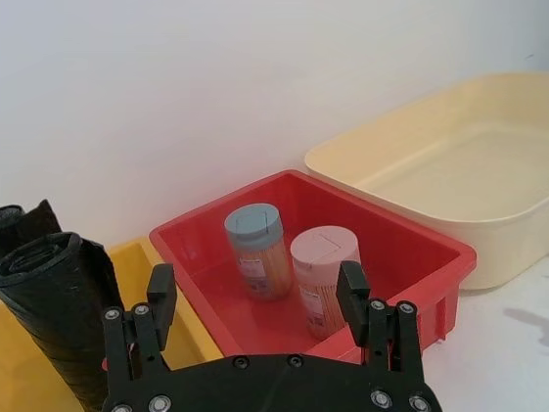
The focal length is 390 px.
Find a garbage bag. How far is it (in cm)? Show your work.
Position in the image: (61, 302)
Edge pixels: (41, 348), (117, 290)
Size in the image = √((117 - 41)² + (348 - 290)²) = 96 px
True size ≈ 5.0 cm
Distance from the camera = focal length · true size / size in the image = 390 · 5.0 / 96 = 20.3 cm
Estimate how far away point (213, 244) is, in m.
0.42
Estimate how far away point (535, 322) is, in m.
0.28
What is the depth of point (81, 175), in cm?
39.5
